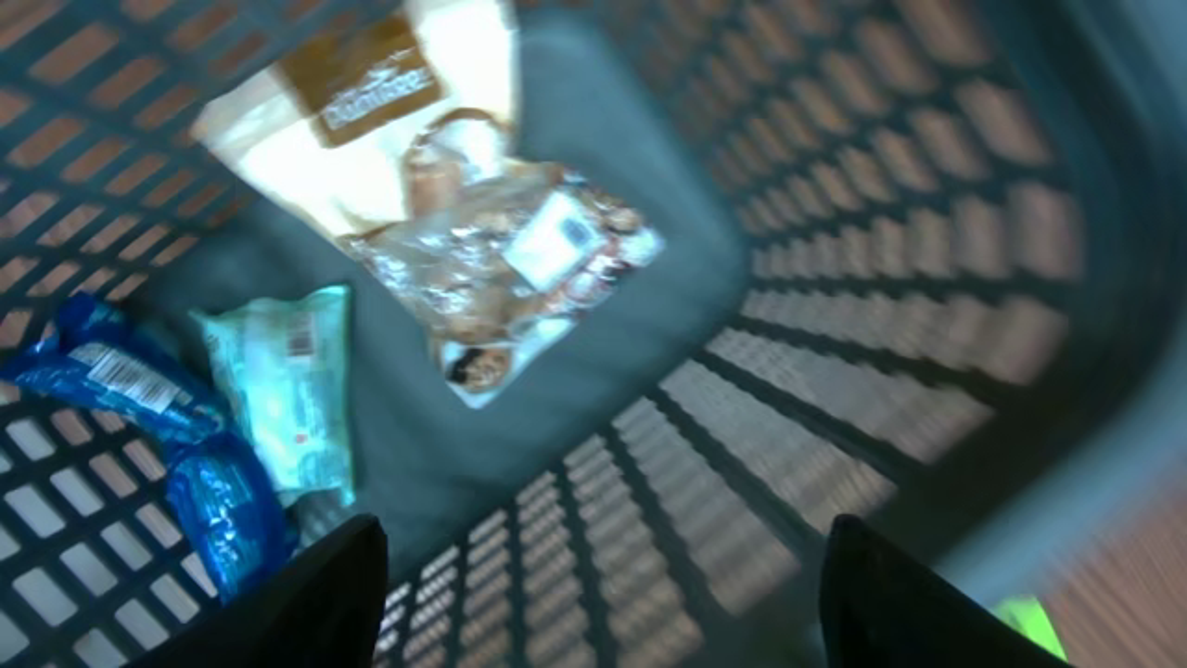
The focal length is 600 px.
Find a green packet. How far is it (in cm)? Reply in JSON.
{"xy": [279, 340], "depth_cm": 33.6}
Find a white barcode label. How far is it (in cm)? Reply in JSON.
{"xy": [121, 372], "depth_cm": 29.6}
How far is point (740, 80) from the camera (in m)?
0.28
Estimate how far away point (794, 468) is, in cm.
22.1
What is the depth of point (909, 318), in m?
0.23
